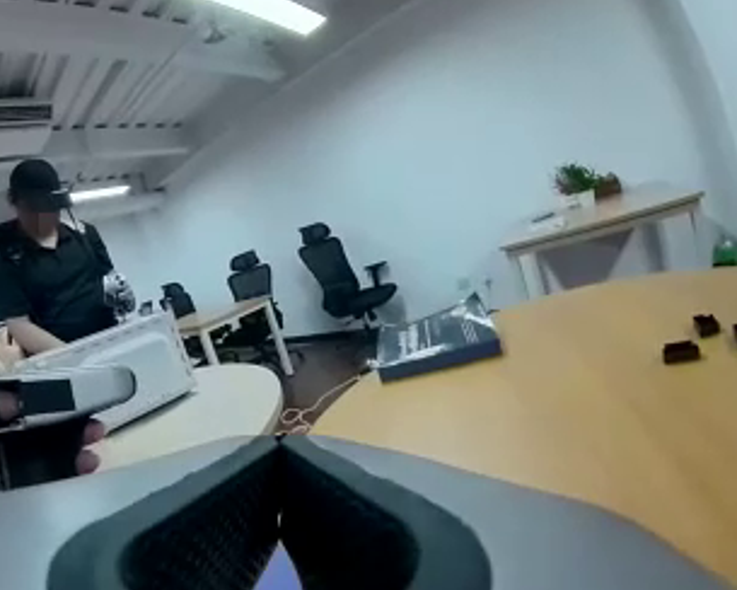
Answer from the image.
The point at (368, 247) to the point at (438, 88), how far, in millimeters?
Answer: My estimate is 1508 mm.
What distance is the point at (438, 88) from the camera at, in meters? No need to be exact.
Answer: It's about 2.65 m away.
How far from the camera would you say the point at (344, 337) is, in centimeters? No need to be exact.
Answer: Close to 390 cm.
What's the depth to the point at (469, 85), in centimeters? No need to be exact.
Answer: Approximately 255 cm.
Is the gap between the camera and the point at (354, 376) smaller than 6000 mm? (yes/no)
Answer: Yes
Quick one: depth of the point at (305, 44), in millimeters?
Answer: Roughly 2895 mm.
